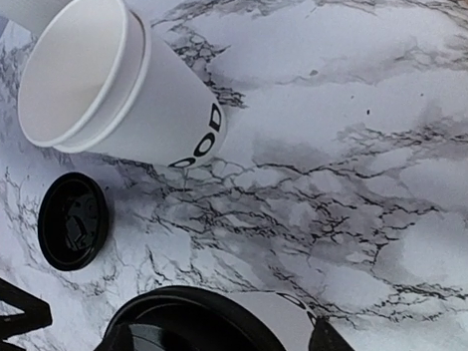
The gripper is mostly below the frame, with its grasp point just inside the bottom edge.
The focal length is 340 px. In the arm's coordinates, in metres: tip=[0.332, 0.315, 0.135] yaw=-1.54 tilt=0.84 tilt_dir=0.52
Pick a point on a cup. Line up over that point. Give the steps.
Cup: pixel (105, 88)
Where the gripper would land: (231, 337)
Error right in the picture ≈ -0.051 m
Error up in the picture ≈ 0.095 m
Picture right, in the arm's axes = (cos(yaw), sin(yaw)) = (cos(-1.54), sin(-1.54)) = (0.031, -1.000)
Picture up, in the arm's axes = (-sin(yaw), cos(yaw)) = (1.000, 0.031)
Move = error right × picture right + error up × picture up = -0.051 × (0.031, -1.000) + 0.095 × (1.000, 0.031) = (0.093, 0.054) m
Goal = tip + move = (0.332, 0.315) + (0.093, 0.054) = (0.425, 0.369) m
Distance to move = √(0.093² + 0.054²) = 0.108 m
Lined up to begin with (within 0.02 m)? 0.108 ≥ 0.02, so no
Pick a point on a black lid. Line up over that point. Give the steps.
Black lid: pixel (74, 212)
Where the gripper would land: (231, 337)
Error right in the picture ≈ -0.220 m
Error up in the picture ≈ 0.068 m
Picture right, in the arm's axes = (cos(yaw), sin(yaw)) = (cos(-1.54), sin(-1.54)) = (0.031, -1.000)
Picture up, in the arm's axes = (-sin(yaw), cos(yaw)) = (1.000, 0.031)
Move = error right × picture right + error up × picture up = -0.220 × (0.031, -1.000) + 0.068 × (1.000, 0.031) = (0.061, 0.222) m
Goal = tip + move = (0.332, 0.315) + (0.061, 0.222) = (0.393, 0.537) m
Distance to move = √(0.061² + 0.222²) = 0.230 m
Lined up to begin with (within 0.02 m)? 0.230 ≥ 0.02, so no
